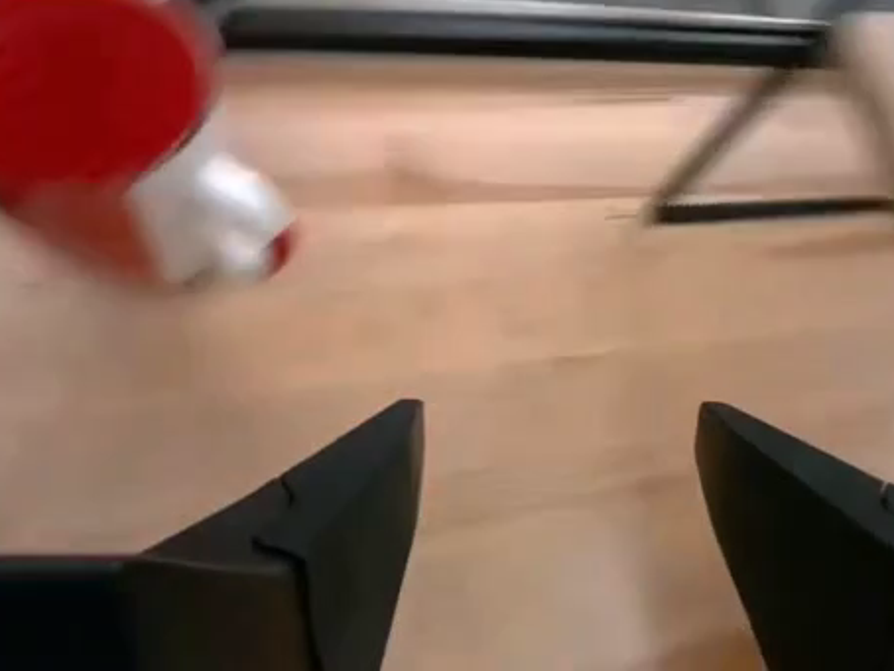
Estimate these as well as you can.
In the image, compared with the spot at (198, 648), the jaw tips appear higher.
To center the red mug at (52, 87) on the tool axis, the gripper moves 16.1 centimeters left and 5.7 centimeters up.
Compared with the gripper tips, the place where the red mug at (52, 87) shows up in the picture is higher.
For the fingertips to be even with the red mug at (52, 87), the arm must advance 12.1 centimeters.
